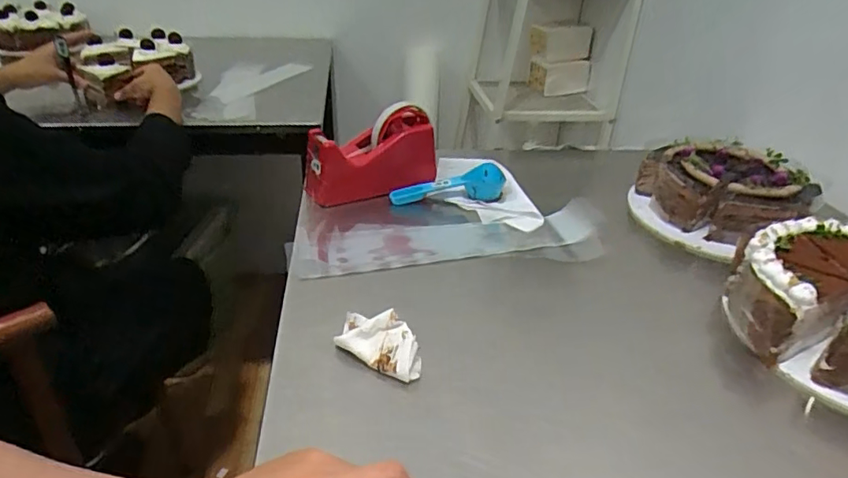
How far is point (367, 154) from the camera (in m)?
0.62
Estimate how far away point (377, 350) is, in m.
0.41
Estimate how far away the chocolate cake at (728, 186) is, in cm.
64.1
